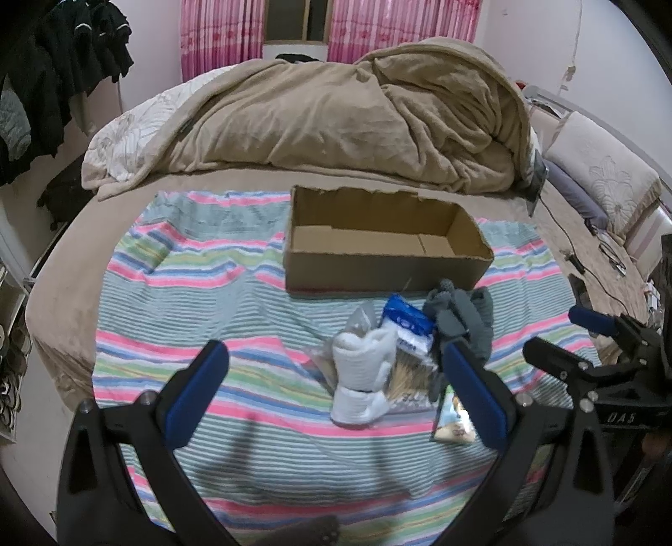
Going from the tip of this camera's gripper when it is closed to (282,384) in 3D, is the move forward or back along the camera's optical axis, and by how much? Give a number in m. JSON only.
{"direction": "forward", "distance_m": 0.085}

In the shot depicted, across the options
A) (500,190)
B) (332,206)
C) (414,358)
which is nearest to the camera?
(414,358)

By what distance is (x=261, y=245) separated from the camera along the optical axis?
1.162 feet

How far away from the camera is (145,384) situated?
0.189m

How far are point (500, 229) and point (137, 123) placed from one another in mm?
912

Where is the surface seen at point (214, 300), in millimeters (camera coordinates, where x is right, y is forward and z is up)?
(-142, 283, -35)

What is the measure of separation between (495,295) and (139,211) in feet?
2.121

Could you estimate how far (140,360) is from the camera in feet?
0.709

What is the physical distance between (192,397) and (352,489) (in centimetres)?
17.9

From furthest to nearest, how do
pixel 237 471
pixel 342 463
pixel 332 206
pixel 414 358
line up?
1. pixel 332 206
2. pixel 414 358
3. pixel 342 463
4. pixel 237 471

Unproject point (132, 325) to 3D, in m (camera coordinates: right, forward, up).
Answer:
(-0.242, 0.234, -0.065)

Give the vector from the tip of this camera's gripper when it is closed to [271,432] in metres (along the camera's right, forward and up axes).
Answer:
(-0.049, 0.038, -0.091)

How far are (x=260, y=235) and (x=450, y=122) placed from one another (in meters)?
0.498

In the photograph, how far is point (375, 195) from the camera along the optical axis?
0.341 m

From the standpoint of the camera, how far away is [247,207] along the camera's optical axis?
38.4 cm

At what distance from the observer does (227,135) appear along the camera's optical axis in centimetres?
46.3

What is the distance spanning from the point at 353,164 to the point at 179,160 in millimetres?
403

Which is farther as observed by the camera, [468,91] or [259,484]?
[468,91]

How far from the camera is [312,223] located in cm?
36.0

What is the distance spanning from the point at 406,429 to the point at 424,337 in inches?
4.02

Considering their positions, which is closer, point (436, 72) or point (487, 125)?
point (436, 72)

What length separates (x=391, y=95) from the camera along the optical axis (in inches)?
20.08

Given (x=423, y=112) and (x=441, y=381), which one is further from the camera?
(x=423, y=112)

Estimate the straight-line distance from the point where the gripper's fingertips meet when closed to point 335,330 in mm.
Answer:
143

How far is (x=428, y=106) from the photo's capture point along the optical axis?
0.477 metres

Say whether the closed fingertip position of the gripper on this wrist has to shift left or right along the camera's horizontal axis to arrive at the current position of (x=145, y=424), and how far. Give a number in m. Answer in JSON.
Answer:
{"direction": "left", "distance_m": 0.058}

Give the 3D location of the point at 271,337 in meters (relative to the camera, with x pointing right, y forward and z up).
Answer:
(-0.060, 0.237, -0.063)
